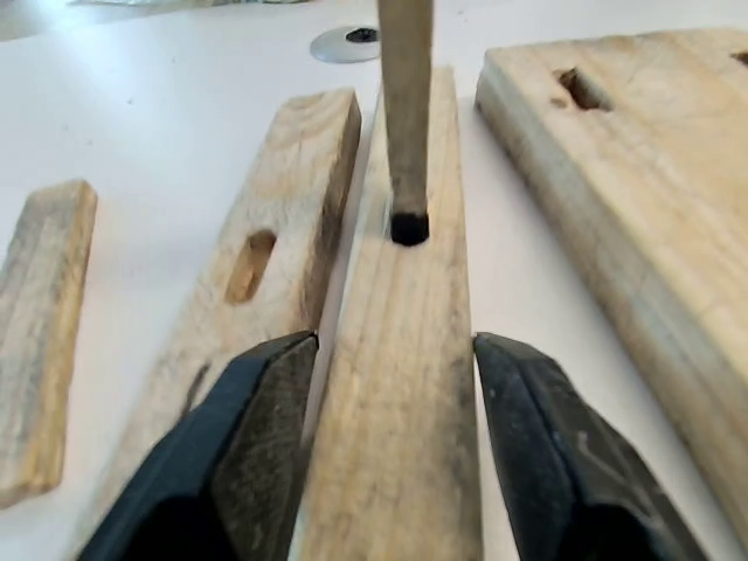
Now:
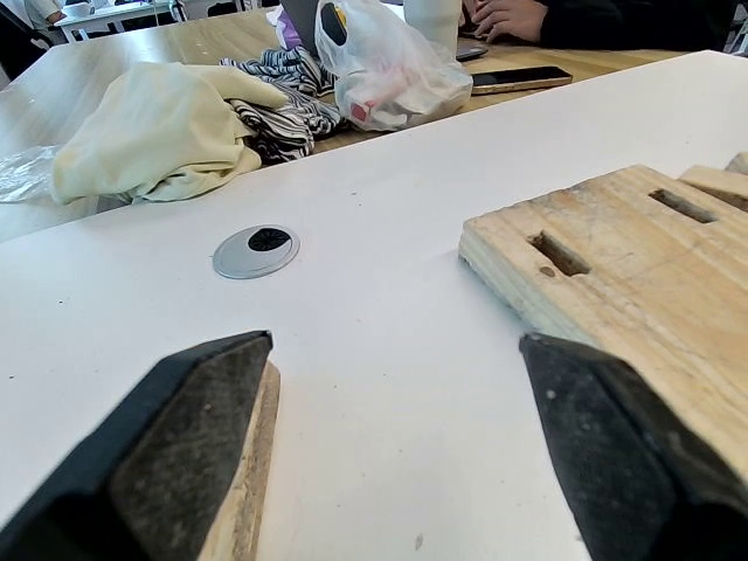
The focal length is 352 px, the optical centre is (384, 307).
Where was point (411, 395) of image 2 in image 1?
[481, 162]
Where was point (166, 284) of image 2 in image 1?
[266, 60]
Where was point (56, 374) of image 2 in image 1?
[170, 107]
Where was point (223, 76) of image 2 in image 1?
out of view
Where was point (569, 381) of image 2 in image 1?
on the gripper
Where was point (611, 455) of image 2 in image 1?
on the gripper
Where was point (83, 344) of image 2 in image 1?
[193, 91]
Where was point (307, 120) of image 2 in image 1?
out of view
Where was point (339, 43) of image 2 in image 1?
out of view
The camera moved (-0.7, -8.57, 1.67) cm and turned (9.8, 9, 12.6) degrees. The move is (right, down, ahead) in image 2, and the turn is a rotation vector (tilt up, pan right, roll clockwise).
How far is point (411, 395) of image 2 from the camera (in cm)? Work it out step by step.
Same point in image 1: (481, 162)
Lens distortion: small
Corrected for the turn = (481, 162) rotated by (-9.8, -9, -12.6) degrees = (395, 220)
Disparity in y = 220 - 395 = -175 px
Pixels from centre = 220 - 307 = -87 px
Depth = (focal length × move down - pixels from centre × move ahead) / disparity = (352 × (-8.57) - (-87) × 1.67) / (-175) = (-3016.64 - (-145.29)) / (-175) = -2871.35 / (-175) = 16.4 cm
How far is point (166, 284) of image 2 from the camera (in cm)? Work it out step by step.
Same point in image 1: (266, 60)
Lens distortion: small
Corrected for the turn = (266, 60) rotated by (-9.8, -9, -12.6) degrees = (170, 162)
Disparity in y = 162 - 284 = -122 px
Pixels from centre = 162 - 307 = -145 px
Depth = (focal length × move down - pixels from centre × move ahead) / disparity = (352 × (-8.57) - (-145) × 1.67) / (-122) = (-3016.64 - (-242.15)) / (-122) = -2774.49 / (-122) = 22.7 cm
